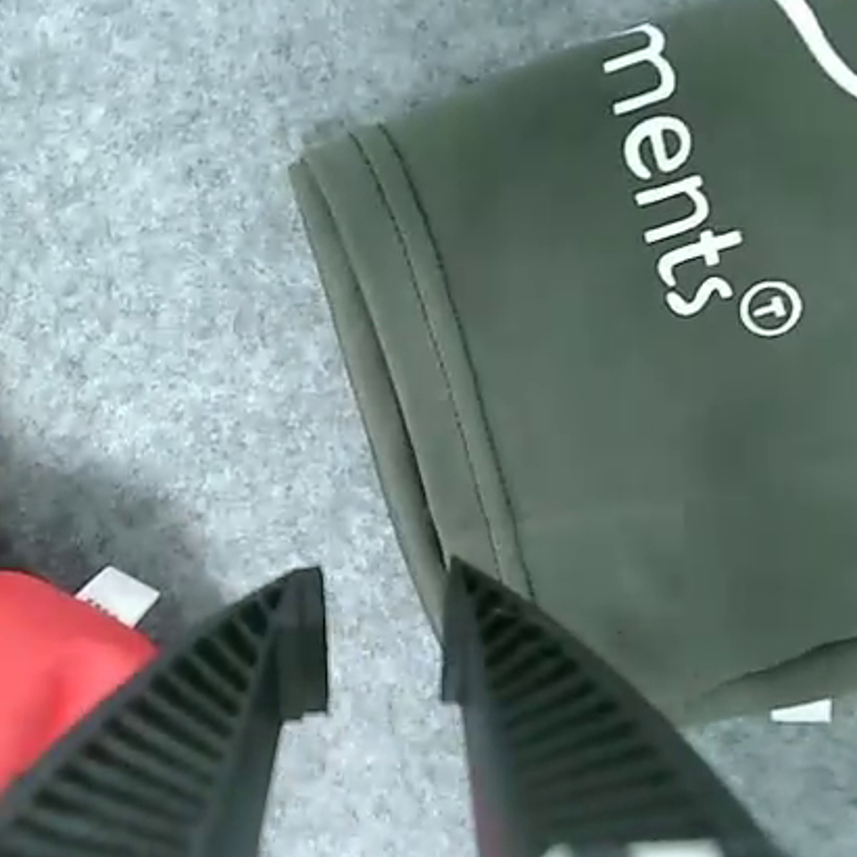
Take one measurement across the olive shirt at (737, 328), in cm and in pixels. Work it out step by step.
Real span ≈ 16.4 cm
Edge pixels: (661, 19), (828, 697)
Span in the image = √((828 − 661)² + (697 − 19)²) = 698 px
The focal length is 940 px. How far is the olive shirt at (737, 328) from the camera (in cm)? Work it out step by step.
Distance from the camera = focal length × real span / span in the image = 940 × 16.4 / 698 = 22.1 cm
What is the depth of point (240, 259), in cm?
21.9
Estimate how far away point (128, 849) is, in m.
0.083
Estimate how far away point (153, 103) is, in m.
0.213
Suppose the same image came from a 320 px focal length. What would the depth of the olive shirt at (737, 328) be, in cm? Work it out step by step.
Distance from the camera = focal length × real span / span in the image = 320 × 16.4 / 698 = 7.5 cm
